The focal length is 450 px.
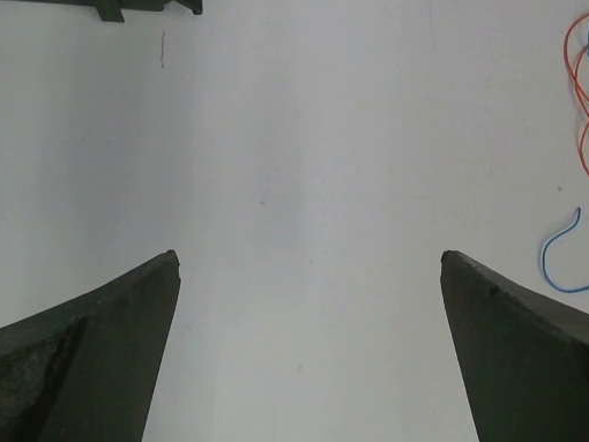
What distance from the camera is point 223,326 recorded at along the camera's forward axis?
1.060 ft

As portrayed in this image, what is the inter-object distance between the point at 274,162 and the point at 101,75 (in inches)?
5.07

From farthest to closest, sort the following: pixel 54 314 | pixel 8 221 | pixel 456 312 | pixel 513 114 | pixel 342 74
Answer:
pixel 513 114
pixel 342 74
pixel 8 221
pixel 456 312
pixel 54 314

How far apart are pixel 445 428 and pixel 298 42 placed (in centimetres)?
32.4

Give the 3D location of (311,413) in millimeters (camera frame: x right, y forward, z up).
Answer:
(13, 339, -143)

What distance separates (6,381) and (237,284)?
0.256 metres

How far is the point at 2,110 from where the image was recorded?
0.949 feet

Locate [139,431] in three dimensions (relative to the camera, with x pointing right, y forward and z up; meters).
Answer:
(-0.040, 0.120, -0.054)

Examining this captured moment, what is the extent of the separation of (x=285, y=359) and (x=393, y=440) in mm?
111

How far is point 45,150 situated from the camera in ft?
0.969

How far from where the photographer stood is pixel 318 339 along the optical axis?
338mm

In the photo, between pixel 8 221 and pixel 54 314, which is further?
pixel 8 221

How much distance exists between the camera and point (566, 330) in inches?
3.18

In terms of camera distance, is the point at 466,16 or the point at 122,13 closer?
the point at 122,13

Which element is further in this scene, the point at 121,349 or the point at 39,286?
the point at 39,286

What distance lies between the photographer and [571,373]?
74 mm

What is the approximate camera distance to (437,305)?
358mm

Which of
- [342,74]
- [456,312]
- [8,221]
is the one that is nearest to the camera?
[456,312]

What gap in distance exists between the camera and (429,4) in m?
0.346

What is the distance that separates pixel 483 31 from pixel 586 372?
14.04 inches

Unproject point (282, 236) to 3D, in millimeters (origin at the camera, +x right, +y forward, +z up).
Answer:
(-8, 329, -11)

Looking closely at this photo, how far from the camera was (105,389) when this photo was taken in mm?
100

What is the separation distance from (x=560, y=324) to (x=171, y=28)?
0.303 meters
